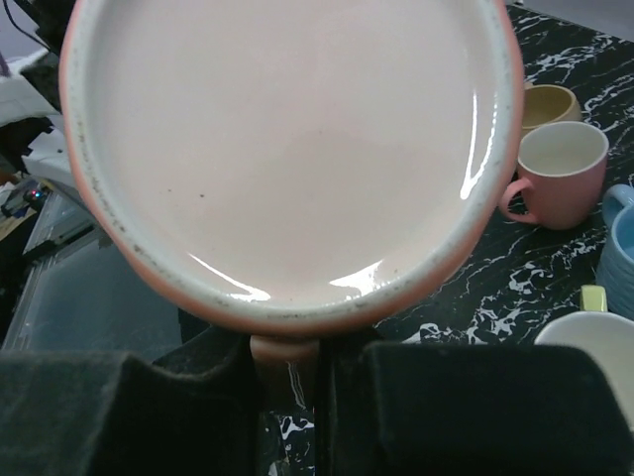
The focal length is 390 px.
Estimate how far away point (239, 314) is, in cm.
7.6
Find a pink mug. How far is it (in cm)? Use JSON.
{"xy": [562, 159], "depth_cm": 42.5}
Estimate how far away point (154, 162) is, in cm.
8.1
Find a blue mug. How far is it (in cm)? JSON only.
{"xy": [615, 272], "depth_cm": 34.3}
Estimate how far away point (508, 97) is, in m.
0.077
